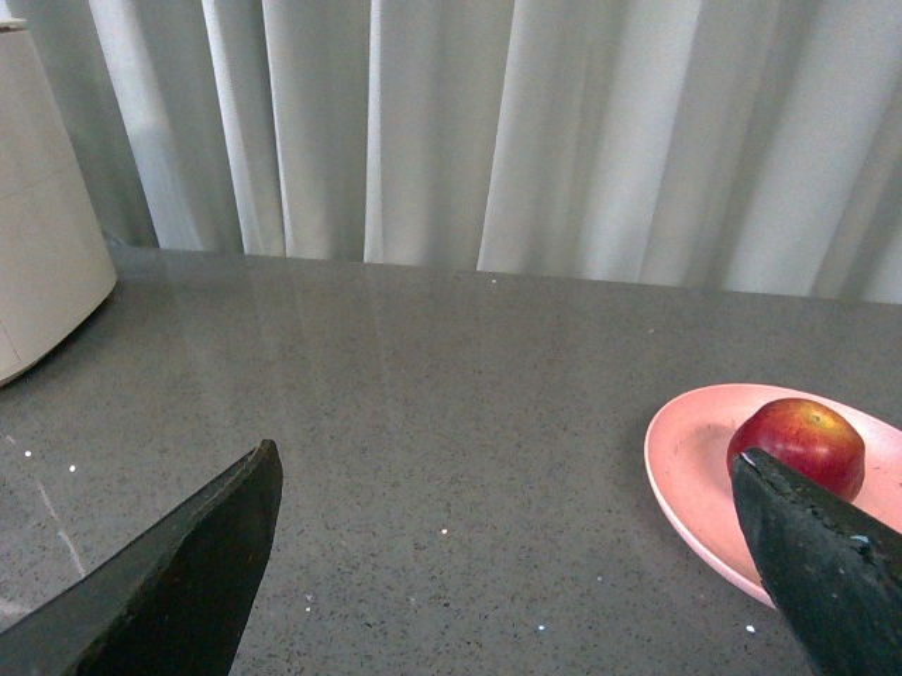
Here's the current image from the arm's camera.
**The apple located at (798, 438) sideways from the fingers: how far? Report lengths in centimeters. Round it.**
right by 22 centimeters

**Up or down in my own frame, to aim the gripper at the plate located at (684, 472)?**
down

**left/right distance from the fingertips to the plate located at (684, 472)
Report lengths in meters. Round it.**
right by 0.17 meters

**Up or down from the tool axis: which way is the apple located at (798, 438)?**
down

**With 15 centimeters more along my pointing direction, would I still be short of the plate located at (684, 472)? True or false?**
true

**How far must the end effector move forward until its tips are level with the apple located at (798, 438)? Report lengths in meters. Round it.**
0.21 meters

